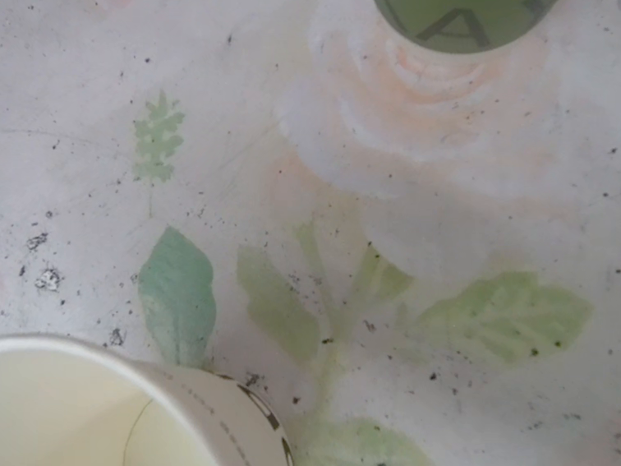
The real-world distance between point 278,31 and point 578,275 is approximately 5 inches.
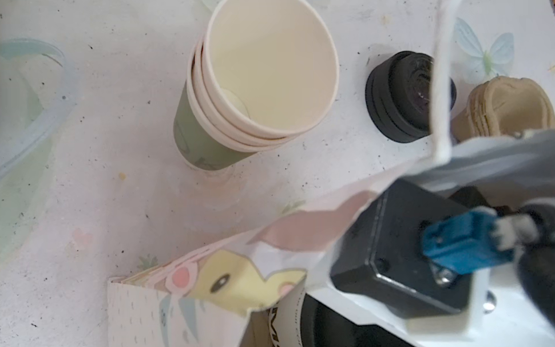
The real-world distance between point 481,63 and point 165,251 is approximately 18 inches.
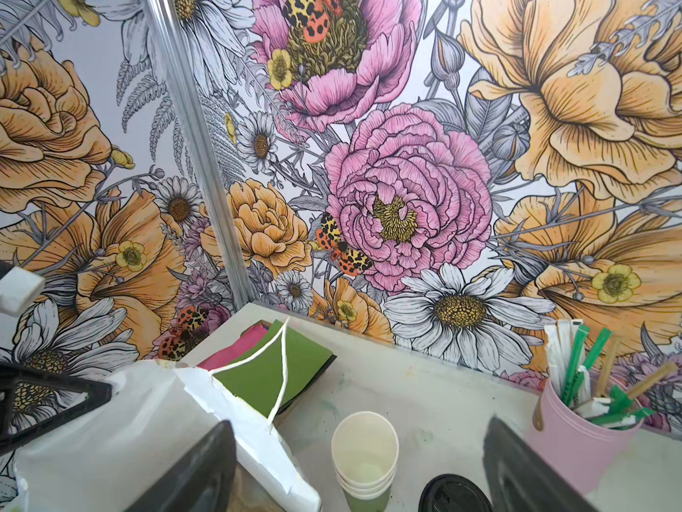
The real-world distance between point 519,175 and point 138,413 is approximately 22 inches.
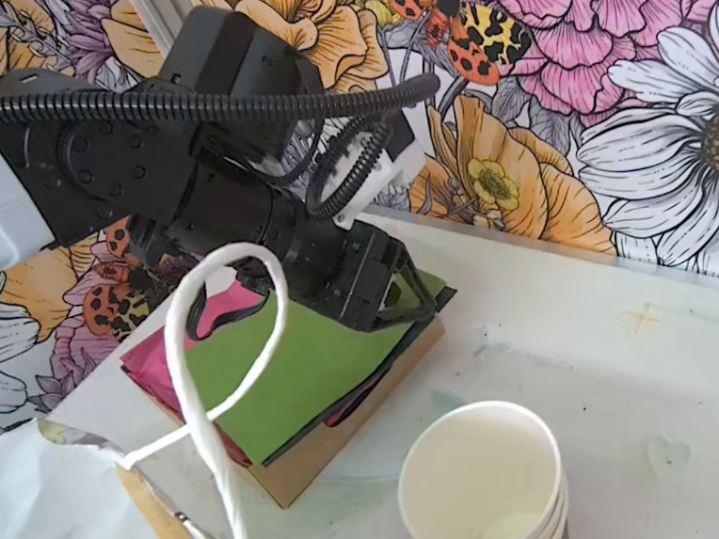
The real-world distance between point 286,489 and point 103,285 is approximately 15 inches.
